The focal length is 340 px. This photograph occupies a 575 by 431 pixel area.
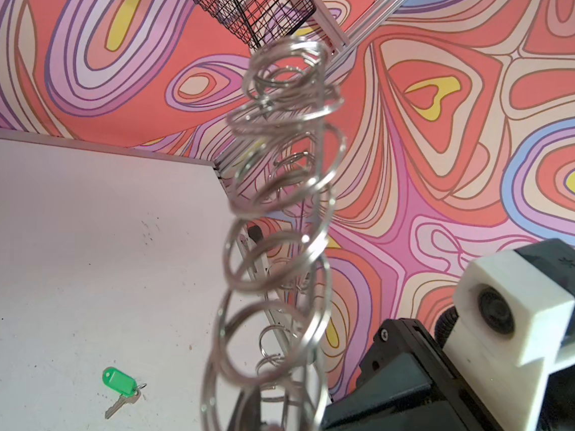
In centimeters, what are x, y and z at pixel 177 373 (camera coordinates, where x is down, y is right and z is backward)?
(22.8, -17.1, -51.8)

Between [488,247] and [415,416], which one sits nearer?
[415,416]

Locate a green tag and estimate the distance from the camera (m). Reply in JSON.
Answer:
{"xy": [120, 380], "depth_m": 0.448}

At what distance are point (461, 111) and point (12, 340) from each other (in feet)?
2.735

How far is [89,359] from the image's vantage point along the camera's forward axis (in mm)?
432

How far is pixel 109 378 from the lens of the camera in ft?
1.437

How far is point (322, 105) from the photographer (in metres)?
0.092

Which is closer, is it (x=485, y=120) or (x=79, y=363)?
(x=79, y=363)

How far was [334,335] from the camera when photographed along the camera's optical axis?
864 millimetres

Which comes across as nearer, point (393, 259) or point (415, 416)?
point (415, 416)

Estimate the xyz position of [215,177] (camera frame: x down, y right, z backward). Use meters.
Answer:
(-0.099, -0.197, -0.914)

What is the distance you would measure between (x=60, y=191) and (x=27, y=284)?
0.163 m

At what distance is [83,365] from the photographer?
0.422 m

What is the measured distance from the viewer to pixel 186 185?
2.607ft

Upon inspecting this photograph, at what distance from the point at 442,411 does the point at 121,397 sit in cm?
42.3

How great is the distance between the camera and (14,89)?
485mm

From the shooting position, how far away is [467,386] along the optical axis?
0.180m

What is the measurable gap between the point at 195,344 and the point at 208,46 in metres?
0.511
